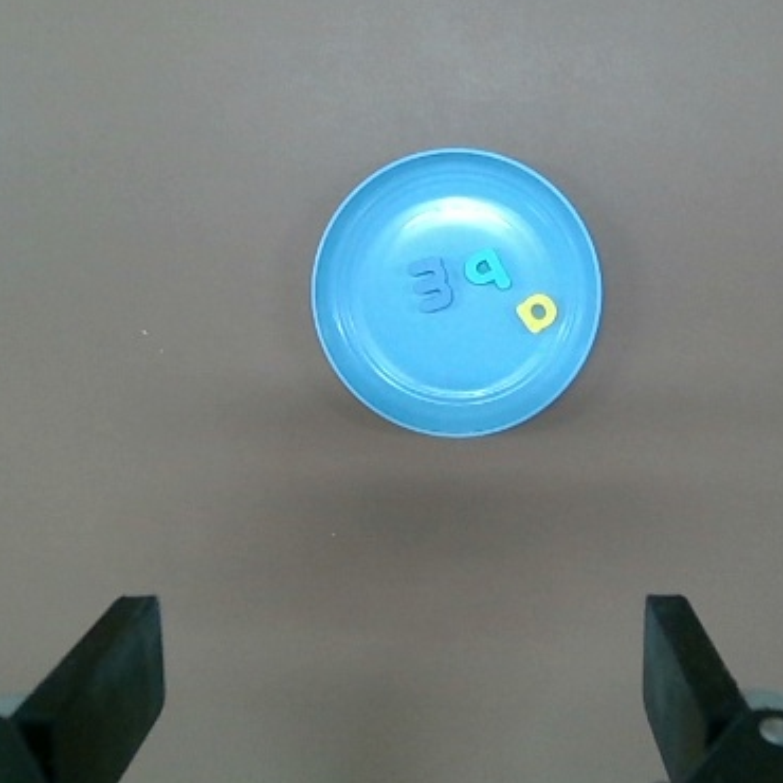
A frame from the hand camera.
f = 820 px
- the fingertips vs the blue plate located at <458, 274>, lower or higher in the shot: lower
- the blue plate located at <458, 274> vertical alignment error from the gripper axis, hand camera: up 0.05 metres
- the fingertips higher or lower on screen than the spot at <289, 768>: higher
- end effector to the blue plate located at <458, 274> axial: 0.41 metres
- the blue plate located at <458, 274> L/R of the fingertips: right
